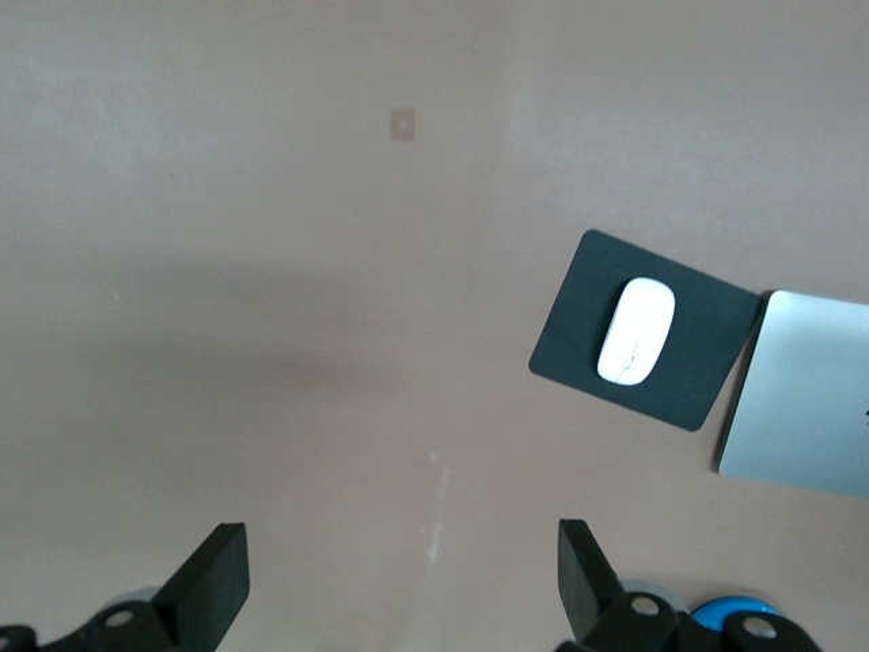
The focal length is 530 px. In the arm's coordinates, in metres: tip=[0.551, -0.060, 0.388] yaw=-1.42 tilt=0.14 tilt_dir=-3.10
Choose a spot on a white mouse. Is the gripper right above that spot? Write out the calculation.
White mouse: at (638, 332)
Going straight down, the gripper lands at: (434, 304)
Offset right in the picture: about 0.206 m
Offset up in the picture: about -0.026 m
Picture right, in the arm's axes = (cos(yaw), sin(yaw)) = (cos(-1.42), sin(-1.42)) = (0.150, -0.989)
Picture up, in the arm's axes = (-sin(yaw), cos(yaw)) = (0.989, 0.150)
Move = offset right * picture right + offset up * picture up = 0.206 * (0.150, -0.989) + (-0.026) * (0.989, 0.150) = (0.005, -0.208) m
Goal = tip + move = (0.551, -0.060) + (0.005, -0.208) = (0.556, -0.268) m
Distance to move = sqrt(0.005^2 + (-0.208)^2) = 0.208 m
Lined up (within 0.02 m)? 0.208 >= 0.02, so no
